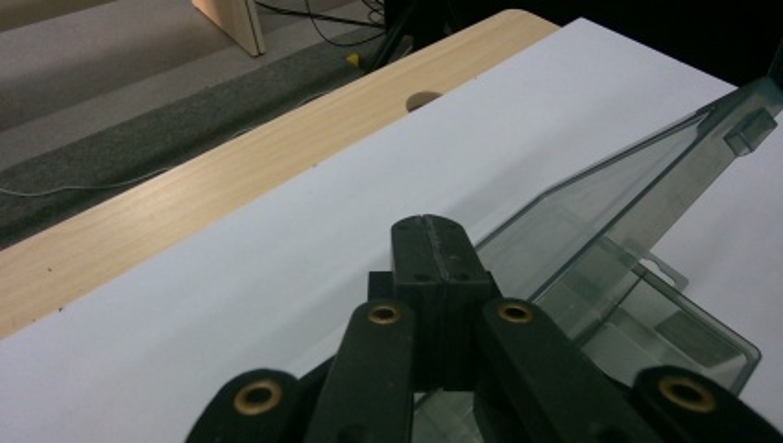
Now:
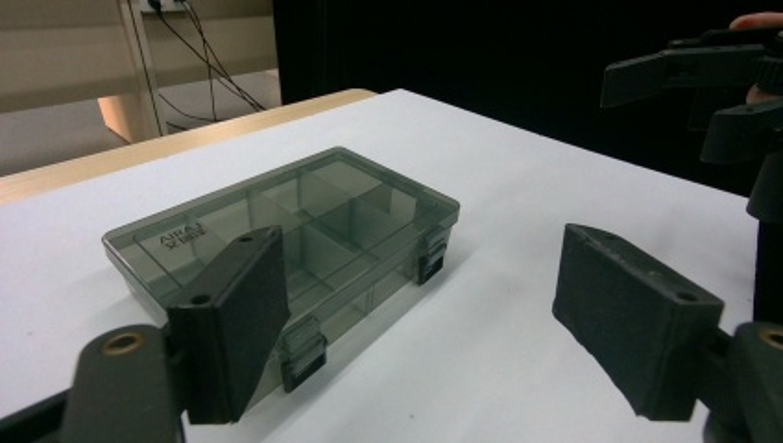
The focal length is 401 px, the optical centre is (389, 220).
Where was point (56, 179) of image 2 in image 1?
[197, 189]
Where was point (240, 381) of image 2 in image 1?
on the gripper
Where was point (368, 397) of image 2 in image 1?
out of view
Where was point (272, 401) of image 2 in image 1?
out of view
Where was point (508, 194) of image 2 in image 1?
[773, 248]
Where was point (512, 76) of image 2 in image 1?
out of view
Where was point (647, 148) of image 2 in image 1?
out of view
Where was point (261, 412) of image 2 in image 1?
out of view
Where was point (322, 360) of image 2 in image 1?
out of view
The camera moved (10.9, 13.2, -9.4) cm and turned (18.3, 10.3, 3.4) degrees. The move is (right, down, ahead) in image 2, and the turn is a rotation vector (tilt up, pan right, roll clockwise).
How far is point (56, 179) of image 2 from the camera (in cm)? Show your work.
In image 1: (197, 189)
Lens distortion: small
Without the rotation = (197, 189) rotated by (-18.3, -10.3, -3.4) degrees = (92, 339)
Shift in y = 339 − 179 = 160 px
Pixels from centre = 339 − 220 = 119 px
Depth = (focal length × move down − pixels from centre × move ahead) / shift = (401 × 13.2 − 119 × (-9.4)) / 160 = (5293.2 − (-1118.6)) / 160 = 6411.8 / 160 = 40.1 cm
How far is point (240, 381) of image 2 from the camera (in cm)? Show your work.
In image 1: it moves with the camera, so can't triangulate
Depth ≈ 7.2 cm
